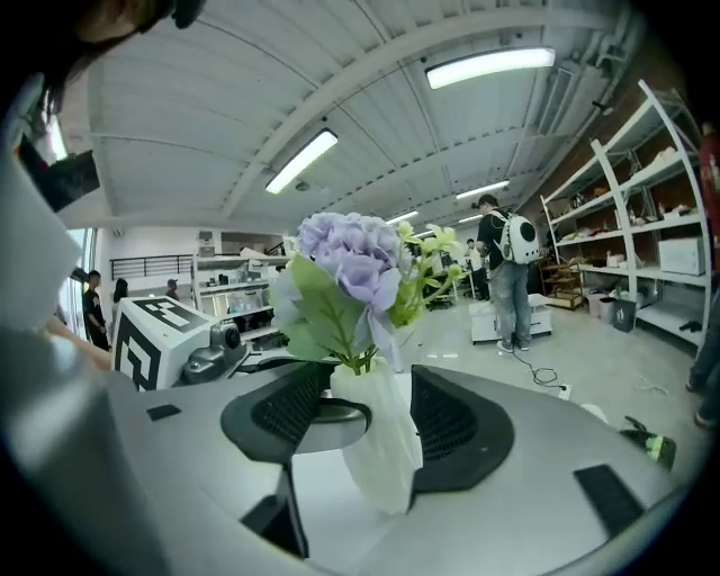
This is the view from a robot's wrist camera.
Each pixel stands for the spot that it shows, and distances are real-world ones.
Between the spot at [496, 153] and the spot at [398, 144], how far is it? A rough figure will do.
~7 feet
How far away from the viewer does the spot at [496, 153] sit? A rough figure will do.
~7 feet
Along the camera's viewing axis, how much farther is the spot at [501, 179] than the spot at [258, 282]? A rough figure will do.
~2 feet
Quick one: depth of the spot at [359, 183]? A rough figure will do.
~10 feet
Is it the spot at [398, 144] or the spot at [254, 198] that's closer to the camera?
the spot at [398, 144]
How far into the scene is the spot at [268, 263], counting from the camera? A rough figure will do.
~10 feet
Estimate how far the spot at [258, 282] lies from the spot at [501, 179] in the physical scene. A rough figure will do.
~19 feet
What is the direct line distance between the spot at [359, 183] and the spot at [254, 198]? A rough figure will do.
~6 feet
